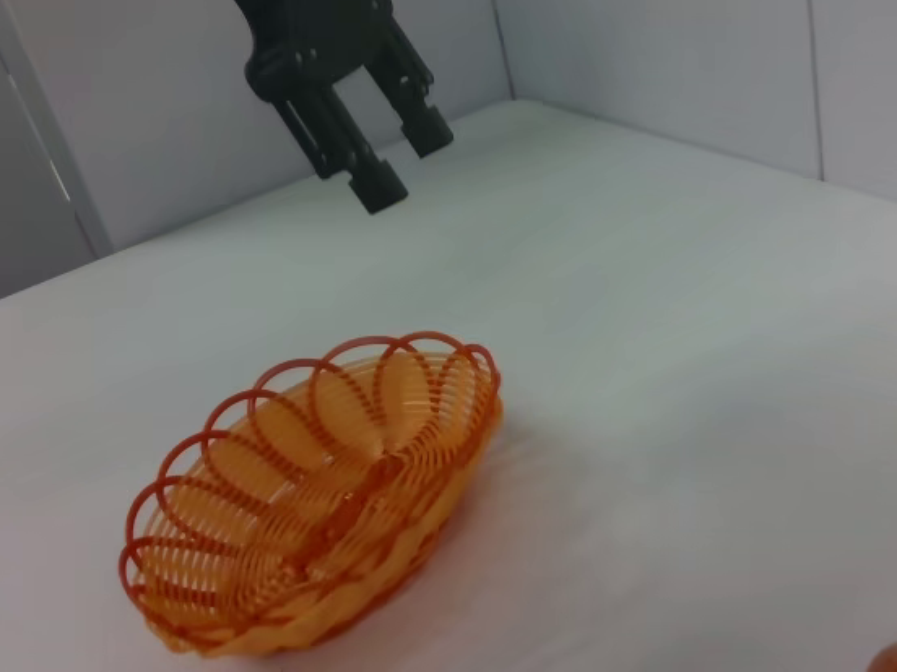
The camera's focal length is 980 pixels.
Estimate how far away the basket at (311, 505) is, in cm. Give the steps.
Physical size ≈ 17.5 cm
Edges: (160, 637), (473, 344)
Size in the image = √((473 − 160)² + (637 − 344)²) = 429 px
Depth = focal length × physical size ÷ size in the image = 980 × 17.5 ÷ 429 = 40.0 cm
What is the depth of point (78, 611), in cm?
42.8
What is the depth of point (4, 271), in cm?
105.8
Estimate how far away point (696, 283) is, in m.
0.55
